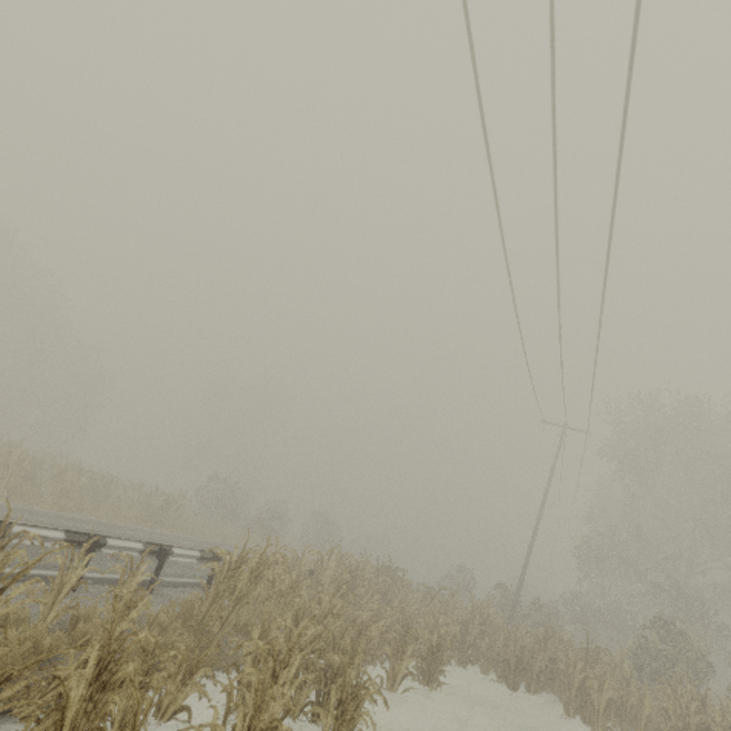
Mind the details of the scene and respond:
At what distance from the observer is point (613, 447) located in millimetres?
33378

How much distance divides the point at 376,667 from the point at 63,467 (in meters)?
15.0

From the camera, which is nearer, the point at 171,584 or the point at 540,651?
the point at 171,584

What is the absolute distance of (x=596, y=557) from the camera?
30.1 metres

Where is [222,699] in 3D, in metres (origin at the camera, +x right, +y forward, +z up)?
(-2.22, 8.01, -5.18)

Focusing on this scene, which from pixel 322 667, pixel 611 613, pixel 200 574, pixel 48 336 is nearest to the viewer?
pixel 322 667

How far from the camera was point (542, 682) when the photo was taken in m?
14.5

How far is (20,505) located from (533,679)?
645 inches

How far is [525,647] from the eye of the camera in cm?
1448

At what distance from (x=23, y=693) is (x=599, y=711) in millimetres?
12832

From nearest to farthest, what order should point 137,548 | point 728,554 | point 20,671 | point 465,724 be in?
1. point 20,671
2. point 137,548
3. point 465,724
4. point 728,554

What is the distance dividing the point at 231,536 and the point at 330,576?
18445 millimetres

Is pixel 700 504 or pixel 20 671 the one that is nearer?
pixel 20 671

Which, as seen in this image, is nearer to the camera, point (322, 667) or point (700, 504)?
point (322, 667)

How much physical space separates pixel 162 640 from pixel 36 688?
2263mm

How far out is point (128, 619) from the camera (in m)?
6.17
